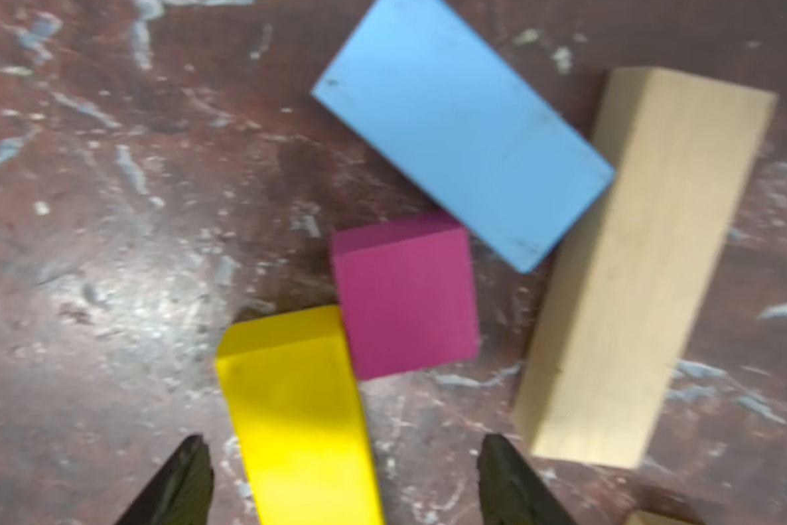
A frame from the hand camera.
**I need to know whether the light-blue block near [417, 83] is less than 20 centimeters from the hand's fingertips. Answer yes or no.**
Yes.

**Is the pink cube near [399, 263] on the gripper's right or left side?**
Hmm, right.

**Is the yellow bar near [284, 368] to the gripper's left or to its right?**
It's left for the yellow bar near [284, 368].

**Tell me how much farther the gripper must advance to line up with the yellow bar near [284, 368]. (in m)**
Estimated 0.013 meters.

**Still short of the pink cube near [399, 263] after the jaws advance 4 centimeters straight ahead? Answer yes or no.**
No.

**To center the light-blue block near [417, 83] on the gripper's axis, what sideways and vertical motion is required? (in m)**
Move the gripper 0.014 meters to the right and 0.068 meters up.

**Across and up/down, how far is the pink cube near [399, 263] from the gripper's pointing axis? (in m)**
The in-plane displacement from the gripper axis to the pink cube near [399, 263] amounts to 0.012 meters to the right and 0.033 meters up.

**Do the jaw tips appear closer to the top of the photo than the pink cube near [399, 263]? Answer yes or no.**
No.

